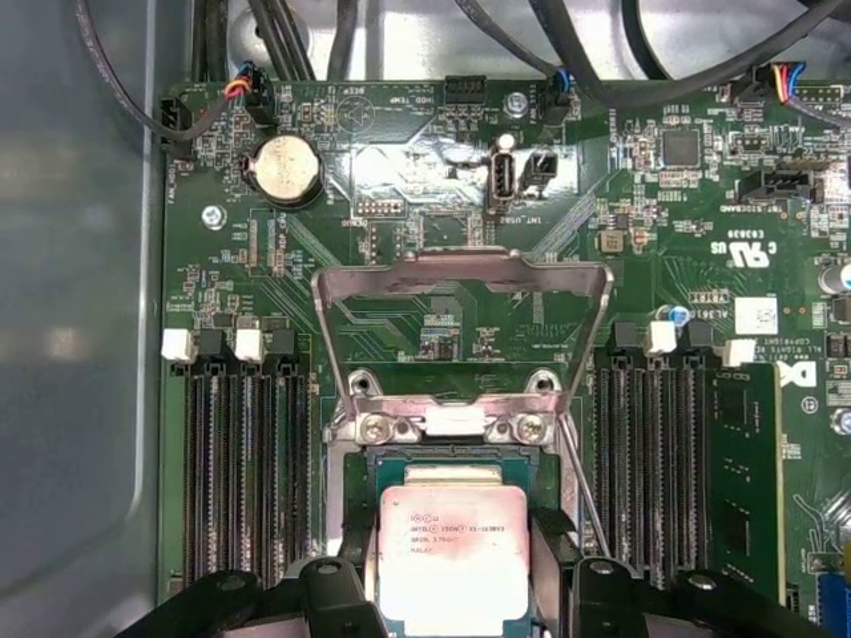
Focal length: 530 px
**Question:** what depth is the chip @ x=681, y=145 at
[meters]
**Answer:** 0.164 meters

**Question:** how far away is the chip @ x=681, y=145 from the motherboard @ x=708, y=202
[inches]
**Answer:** 0.8 inches

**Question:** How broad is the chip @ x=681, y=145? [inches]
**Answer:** 0.4 inches

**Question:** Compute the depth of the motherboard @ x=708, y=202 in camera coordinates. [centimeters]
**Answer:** 16.4 centimeters

